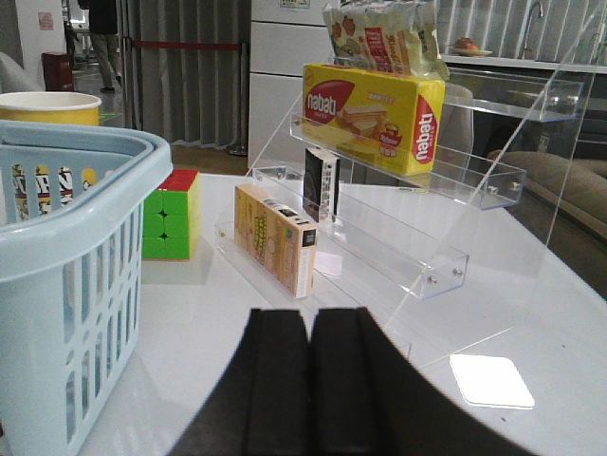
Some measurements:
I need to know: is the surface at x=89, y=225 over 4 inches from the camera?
yes
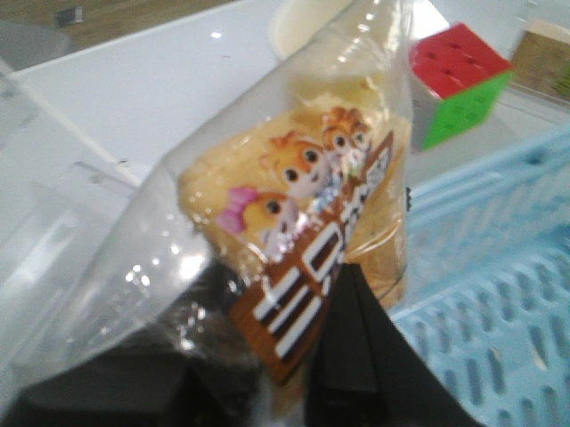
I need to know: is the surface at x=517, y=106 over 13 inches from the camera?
yes
